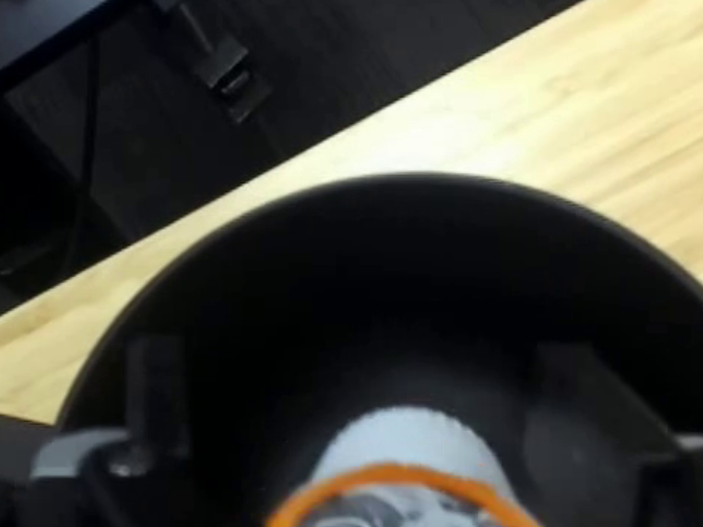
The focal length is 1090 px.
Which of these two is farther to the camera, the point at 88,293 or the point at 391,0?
the point at 391,0

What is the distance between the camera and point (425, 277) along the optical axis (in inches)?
9.37

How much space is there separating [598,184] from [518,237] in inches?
3.41

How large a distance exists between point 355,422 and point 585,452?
0.12 m

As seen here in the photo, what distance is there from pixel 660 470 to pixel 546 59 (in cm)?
18.6

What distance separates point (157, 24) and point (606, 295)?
11.21 inches

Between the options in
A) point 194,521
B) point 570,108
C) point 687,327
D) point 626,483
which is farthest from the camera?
point 570,108

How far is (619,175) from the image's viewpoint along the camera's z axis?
0.951 feet

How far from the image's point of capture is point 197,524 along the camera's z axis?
104 millimetres

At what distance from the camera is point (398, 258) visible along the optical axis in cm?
22.8

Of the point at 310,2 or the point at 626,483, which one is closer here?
the point at 626,483

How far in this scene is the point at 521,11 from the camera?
1.30 m

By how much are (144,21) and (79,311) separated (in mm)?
190

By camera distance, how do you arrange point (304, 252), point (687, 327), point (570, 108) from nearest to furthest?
point (687, 327) < point (304, 252) < point (570, 108)

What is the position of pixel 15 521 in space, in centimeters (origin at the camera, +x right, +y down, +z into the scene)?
(-3.7, 2.8, 11.5)

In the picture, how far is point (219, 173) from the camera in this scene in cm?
128.7

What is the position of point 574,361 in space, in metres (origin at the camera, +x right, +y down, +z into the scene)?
(0.032, 0.014, 0.165)

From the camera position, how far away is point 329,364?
263mm

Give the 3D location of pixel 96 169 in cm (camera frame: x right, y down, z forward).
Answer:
(-31.5, -11.7, 131.3)

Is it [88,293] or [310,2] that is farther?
[310,2]

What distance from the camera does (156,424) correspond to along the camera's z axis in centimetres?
13.3

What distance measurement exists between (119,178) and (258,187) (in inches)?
40.95

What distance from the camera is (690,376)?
0.21 meters
